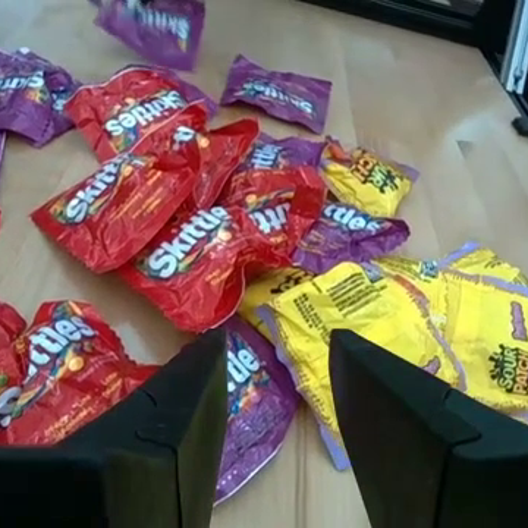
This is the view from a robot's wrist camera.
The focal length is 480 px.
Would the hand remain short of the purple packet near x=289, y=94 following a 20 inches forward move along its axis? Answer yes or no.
No.
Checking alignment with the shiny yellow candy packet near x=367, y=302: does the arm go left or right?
Compared with the jaws, the shiny yellow candy packet near x=367, y=302 is off to the right.
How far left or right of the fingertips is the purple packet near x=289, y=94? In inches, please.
The left-right offset of the purple packet near x=289, y=94 with respect to the end effector is 1.0 inches to the right.
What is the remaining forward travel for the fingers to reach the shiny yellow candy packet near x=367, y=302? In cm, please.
Looking down the gripper's axis, the fingertips are behind the shiny yellow candy packet near x=367, y=302 by 9.6 centimeters.
